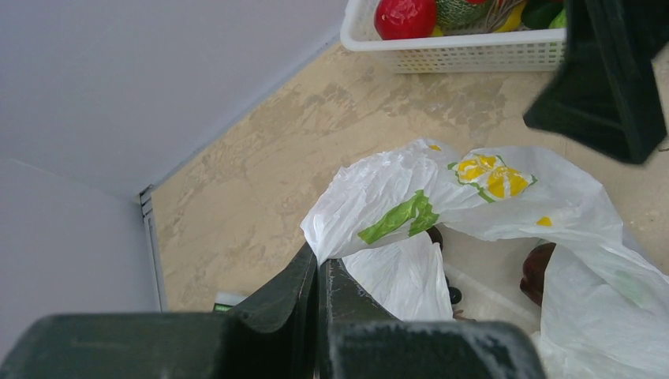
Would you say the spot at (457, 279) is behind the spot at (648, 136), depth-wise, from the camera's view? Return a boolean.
True
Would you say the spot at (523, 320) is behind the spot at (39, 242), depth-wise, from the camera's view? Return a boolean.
False
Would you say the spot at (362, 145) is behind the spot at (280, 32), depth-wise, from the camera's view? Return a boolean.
False
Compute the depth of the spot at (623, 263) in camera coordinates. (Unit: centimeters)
Approximately 23.1 cm
